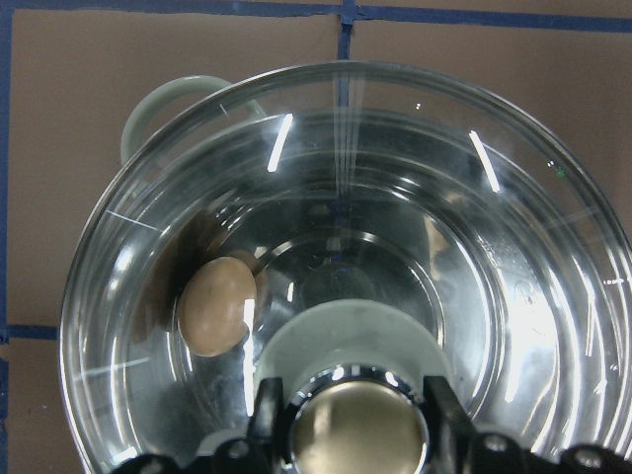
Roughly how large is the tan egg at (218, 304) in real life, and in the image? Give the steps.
True span ≈ 5.5 cm
Edge pixels: (190, 348), (245, 265)
Apparent span = √((245 − 190)² + (348 − 265)²) = 100 px
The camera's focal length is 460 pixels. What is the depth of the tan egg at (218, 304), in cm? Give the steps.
Depth = focal length × true span / apparent span = 460 × 5.5 / 100 = 25.3 cm
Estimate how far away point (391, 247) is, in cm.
27.0
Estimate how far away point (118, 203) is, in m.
0.184
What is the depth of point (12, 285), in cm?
33.3
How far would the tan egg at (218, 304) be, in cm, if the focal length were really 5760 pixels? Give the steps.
Depth = focal length × true span / apparent span = 5760 × 5.5 / 100 = 316.8 cm
